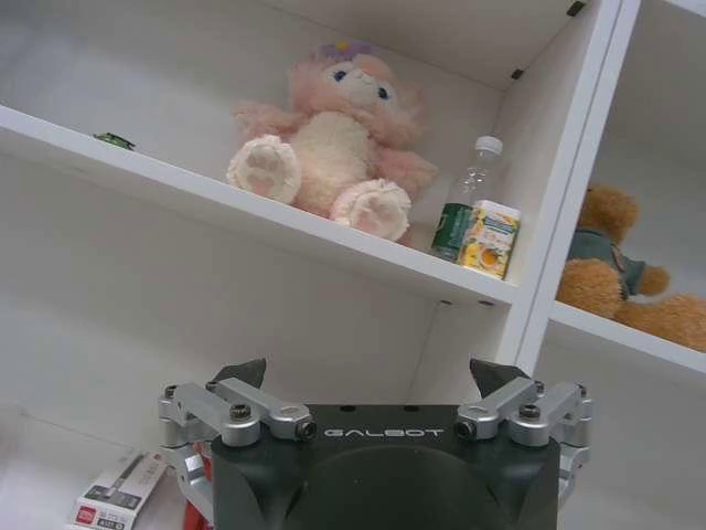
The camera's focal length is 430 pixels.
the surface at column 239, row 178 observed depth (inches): 16.0
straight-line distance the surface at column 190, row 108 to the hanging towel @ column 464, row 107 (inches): No hanging towel in this image
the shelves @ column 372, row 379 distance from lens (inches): 24.6
